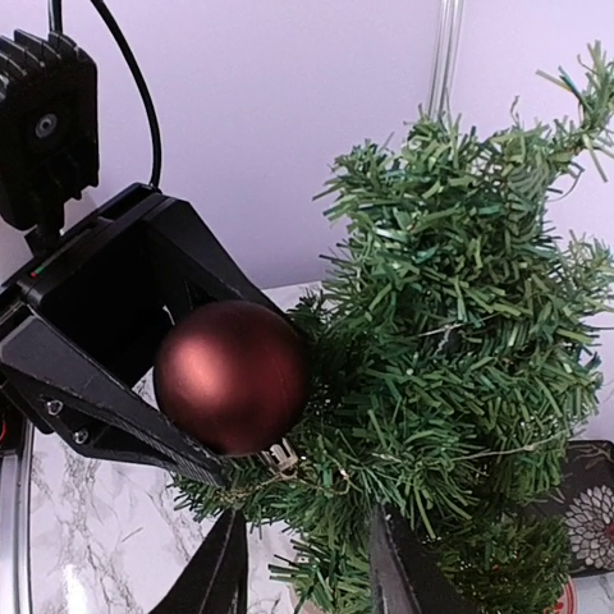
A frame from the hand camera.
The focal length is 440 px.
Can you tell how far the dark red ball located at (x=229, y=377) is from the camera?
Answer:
11.5 cm
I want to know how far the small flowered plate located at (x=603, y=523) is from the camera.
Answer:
40.9 cm
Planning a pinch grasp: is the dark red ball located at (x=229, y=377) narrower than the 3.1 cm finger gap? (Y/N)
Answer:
N
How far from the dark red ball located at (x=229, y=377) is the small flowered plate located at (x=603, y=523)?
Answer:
54.5 cm
